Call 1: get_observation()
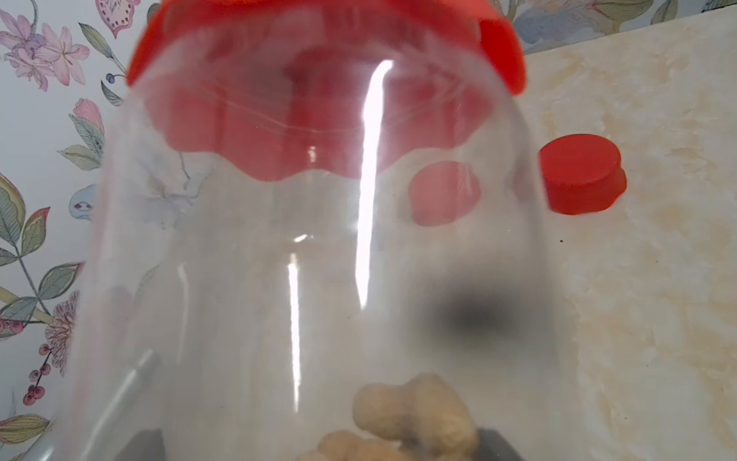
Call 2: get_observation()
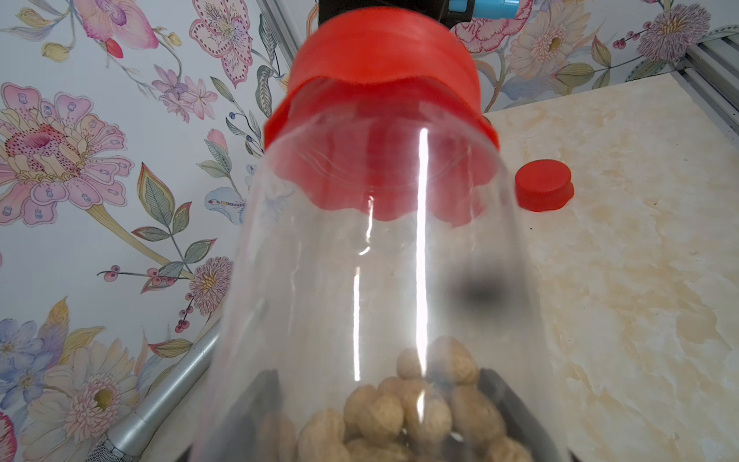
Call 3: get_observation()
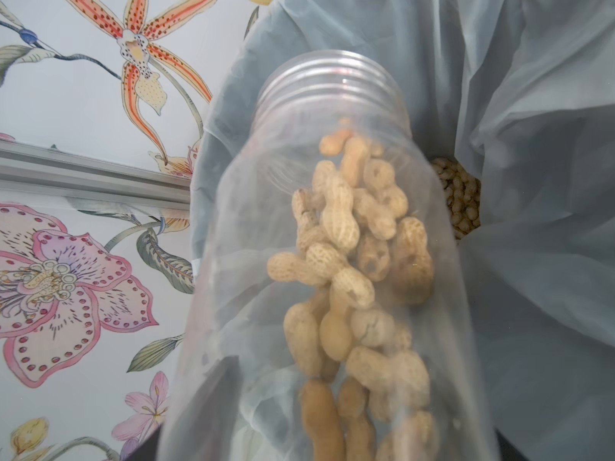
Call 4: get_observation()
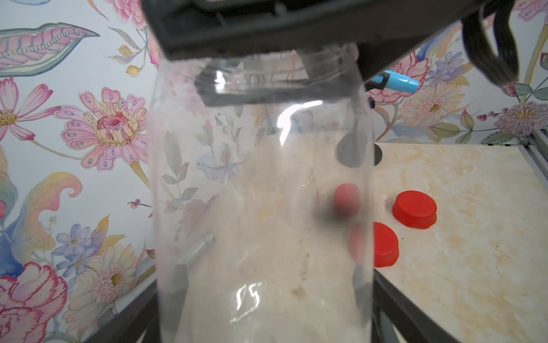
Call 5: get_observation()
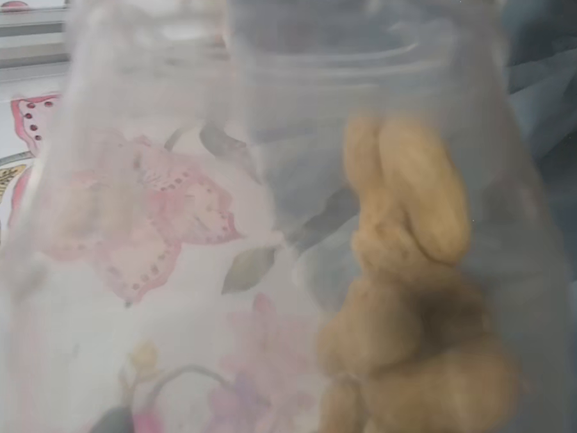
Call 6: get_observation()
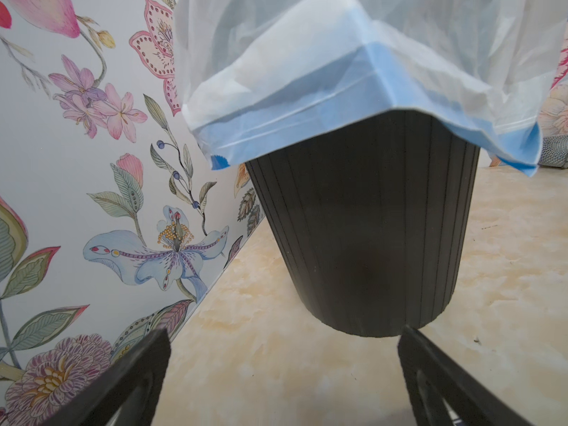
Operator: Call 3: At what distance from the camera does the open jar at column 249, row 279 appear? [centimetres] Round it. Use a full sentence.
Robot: Relative to the camera, the open jar at column 249, row 279 sits at a depth of 5 centimeters.
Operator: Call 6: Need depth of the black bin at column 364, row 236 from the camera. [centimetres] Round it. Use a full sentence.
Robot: The depth of the black bin at column 364, row 236 is 17 centimeters.
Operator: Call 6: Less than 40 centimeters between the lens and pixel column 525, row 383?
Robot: Yes
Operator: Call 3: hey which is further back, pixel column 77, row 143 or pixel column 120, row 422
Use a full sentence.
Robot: Of pixel column 77, row 143 and pixel column 120, row 422, the more remote from the camera is pixel column 77, row 143.
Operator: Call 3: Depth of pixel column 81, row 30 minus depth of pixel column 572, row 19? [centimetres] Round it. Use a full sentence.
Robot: Behind pixel column 572, row 19, at a greater camera distance, sits pixel column 81, row 30, by 14 centimeters.
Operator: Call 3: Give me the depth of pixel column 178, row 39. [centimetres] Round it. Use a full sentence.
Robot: The distance between the lens and pixel column 178, row 39 is 26 centimeters.
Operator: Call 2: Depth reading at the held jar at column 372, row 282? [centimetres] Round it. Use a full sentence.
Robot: The depth of the held jar at column 372, row 282 is 5 centimeters.
